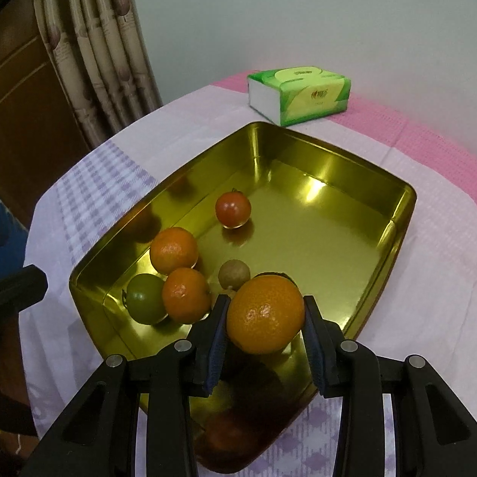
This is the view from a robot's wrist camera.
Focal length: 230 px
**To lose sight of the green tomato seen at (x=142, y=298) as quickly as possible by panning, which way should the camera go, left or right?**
right

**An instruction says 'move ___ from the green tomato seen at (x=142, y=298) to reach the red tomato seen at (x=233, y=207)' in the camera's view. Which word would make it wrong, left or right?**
left

